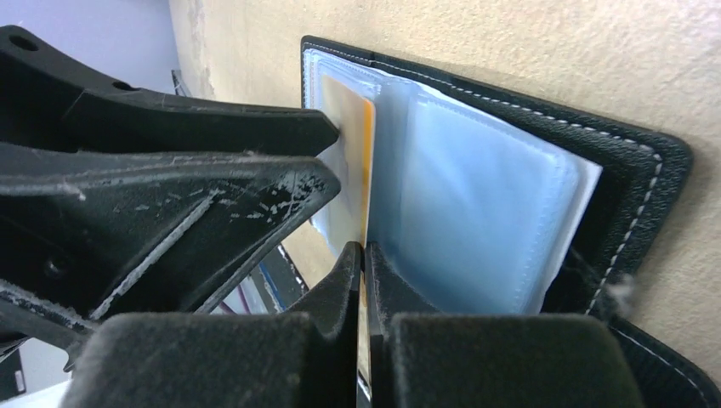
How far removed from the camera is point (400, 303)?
8.4cm

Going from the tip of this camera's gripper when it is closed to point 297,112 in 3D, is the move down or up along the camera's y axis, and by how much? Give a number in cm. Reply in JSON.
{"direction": "up", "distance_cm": 5.1}

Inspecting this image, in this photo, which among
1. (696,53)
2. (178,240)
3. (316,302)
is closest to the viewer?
(696,53)

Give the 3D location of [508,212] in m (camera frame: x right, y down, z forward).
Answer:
(0.034, 0.001, 0.089)

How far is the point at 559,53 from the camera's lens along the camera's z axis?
0.08 m

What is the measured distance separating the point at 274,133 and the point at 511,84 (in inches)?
3.34

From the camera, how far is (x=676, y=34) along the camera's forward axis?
6.3 cm

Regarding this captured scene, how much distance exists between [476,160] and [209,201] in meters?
0.07

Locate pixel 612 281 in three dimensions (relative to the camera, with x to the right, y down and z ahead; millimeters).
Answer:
(53, 16, 80)

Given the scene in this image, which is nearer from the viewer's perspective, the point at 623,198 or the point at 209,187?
the point at 623,198

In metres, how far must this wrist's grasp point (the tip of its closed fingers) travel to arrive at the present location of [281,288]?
0.20

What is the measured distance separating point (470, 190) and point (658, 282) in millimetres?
45

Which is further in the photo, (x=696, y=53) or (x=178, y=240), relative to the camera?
(x=178, y=240)

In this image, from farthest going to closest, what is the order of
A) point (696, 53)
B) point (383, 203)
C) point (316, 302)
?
1. point (383, 203)
2. point (316, 302)
3. point (696, 53)

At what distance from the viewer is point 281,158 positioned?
106mm

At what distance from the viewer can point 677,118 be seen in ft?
0.21

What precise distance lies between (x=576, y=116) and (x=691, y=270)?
37 millimetres

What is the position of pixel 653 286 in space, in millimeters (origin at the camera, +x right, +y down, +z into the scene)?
(59, 16, 75)

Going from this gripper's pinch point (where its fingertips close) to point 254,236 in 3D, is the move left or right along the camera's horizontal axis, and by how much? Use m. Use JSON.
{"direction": "left", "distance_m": 0.033}

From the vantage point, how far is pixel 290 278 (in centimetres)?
30.3

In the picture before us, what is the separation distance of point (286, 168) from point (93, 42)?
25.23 inches

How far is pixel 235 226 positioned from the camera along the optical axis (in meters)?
0.11

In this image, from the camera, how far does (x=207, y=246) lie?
0.11 metres

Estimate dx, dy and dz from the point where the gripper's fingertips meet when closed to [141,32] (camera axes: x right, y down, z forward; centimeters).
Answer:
(-35.4, -29.4, 42.4)

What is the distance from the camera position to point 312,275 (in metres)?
0.26

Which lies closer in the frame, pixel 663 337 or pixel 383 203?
pixel 663 337

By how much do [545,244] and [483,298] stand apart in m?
0.03
